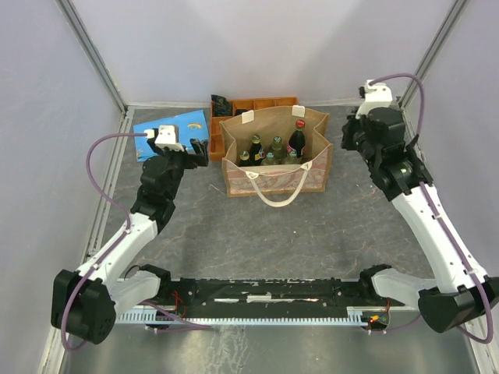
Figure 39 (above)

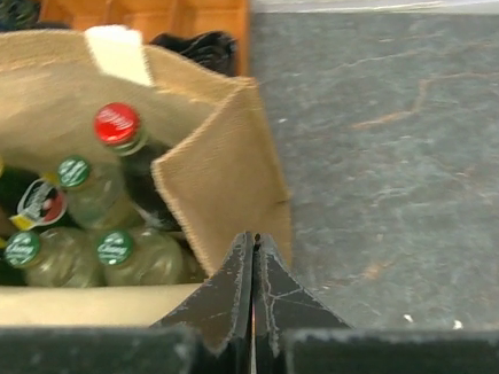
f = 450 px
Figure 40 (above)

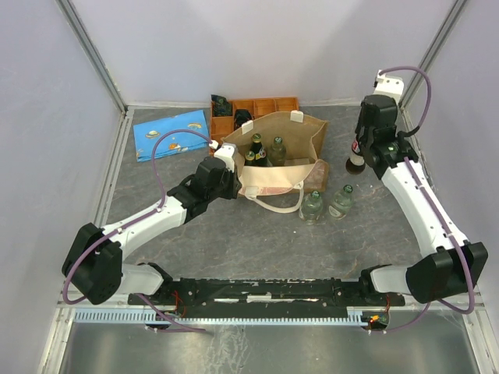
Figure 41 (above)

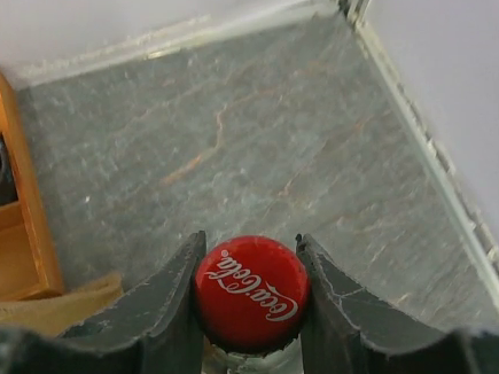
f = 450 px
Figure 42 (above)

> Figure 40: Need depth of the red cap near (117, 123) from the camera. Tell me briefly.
It's roughly 26.3 cm from the lens.
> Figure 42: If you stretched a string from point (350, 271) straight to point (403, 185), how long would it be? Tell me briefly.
Best guess: 12.0 cm.
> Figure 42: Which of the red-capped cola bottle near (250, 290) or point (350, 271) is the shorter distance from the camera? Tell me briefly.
The red-capped cola bottle near (250, 290).
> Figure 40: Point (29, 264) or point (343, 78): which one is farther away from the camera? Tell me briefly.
Point (343, 78) is more distant.
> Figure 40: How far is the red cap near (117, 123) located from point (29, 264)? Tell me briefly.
That's roughly 13.8 cm.
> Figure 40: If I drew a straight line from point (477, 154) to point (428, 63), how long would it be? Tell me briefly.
My estimate is 12.7 cm.
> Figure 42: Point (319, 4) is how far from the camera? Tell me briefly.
Estimated at 59.9 cm.
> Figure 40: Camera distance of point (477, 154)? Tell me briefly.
Approximately 48.7 cm.
